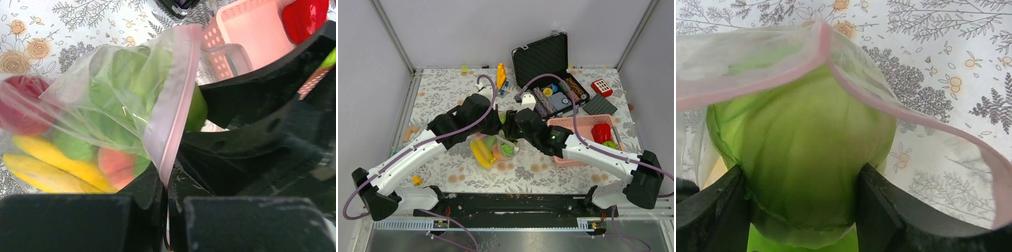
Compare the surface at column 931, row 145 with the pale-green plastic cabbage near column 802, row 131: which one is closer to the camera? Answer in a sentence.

Out of the surface at column 931, row 145 and the pale-green plastic cabbage near column 802, row 131, closest to the camera is the pale-green plastic cabbage near column 802, row 131.

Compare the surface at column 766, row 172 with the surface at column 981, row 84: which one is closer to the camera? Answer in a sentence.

Out of the surface at column 766, row 172 and the surface at column 981, row 84, closest to the camera is the surface at column 766, row 172.

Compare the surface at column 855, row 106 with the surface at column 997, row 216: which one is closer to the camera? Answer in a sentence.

Out of the surface at column 855, row 106 and the surface at column 997, row 216, closest to the camera is the surface at column 855, row 106.

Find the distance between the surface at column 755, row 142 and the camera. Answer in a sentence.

The camera sees the surface at column 755, row 142 at a depth of 4.5 inches.

